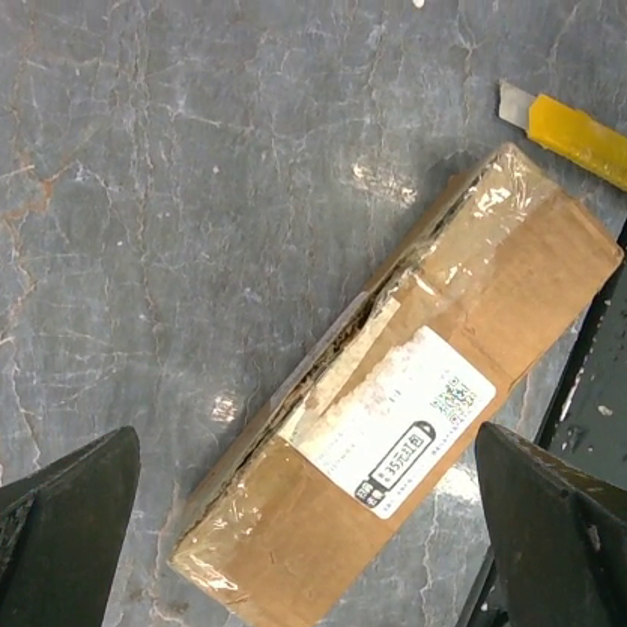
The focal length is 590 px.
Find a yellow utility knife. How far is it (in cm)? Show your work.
Position in the image: (555, 127)
Opposite edges: (603, 177), (622, 134)
Apparent size = sqrt((622 - 603)^2 + (177 - 134)^2) = 47 px
True size: about 2.4 cm
Depth = focal length * true size / apparent size = 590 * 2.4 / 47 = 30.1 cm
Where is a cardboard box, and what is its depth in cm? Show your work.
Position in the image: (505, 259)
Opposite edges: (221, 601), (561, 192)
Apparent size = sqrt((561 - 221)^2 + (601 - 192)^2) = 532 px
True size: about 22.7 cm
Depth = focal length * true size / apparent size = 590 * 22.7 / 532 = 25.2 cm
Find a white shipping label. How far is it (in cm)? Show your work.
Position in the image: (385, 435)
Opposite edges: (337, 483), (456, 352)
Apparent size = sqrt((456 - 337)^2 + (483 - 352)^2) = 177 px
True size: about 7.5 cm
Depth = focal length * true size / apparent size = 590 * 7.5 / 177 = 25.0 cm
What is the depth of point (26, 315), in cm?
30.8
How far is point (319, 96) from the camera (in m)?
0.304
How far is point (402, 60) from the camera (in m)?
0.305
